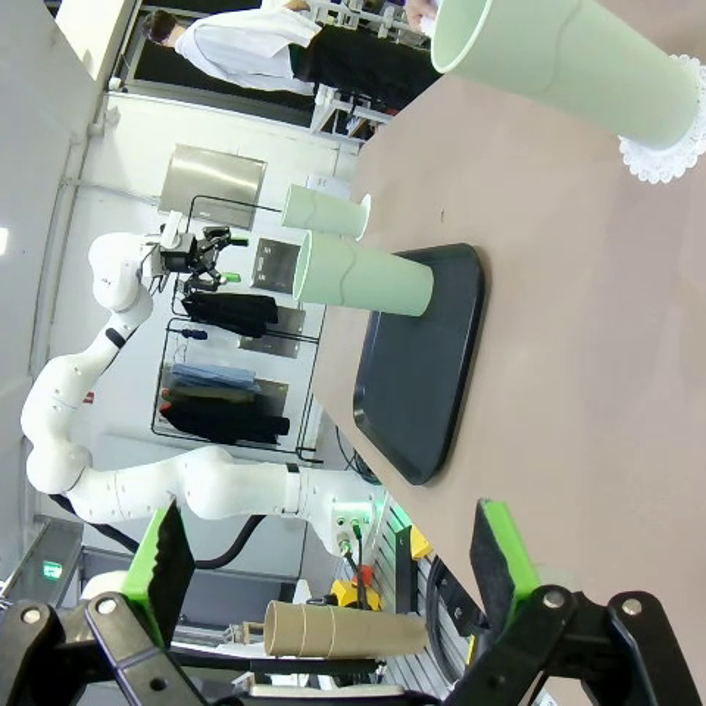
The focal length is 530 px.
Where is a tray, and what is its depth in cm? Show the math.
Location: (418, 368)
Opposite edges: (393, 465), (442, 245)
Size in the image = sqrt((442 - 393)**2 + (465 - 245)**2) = 225 px
Real size ~ 26.6 cm
Depth = focal length * real size / size in the image = 530 * 26.6 / 225 = 62.7 cm
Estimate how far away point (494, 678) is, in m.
0.072
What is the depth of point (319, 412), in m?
4.507
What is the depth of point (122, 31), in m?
3.834
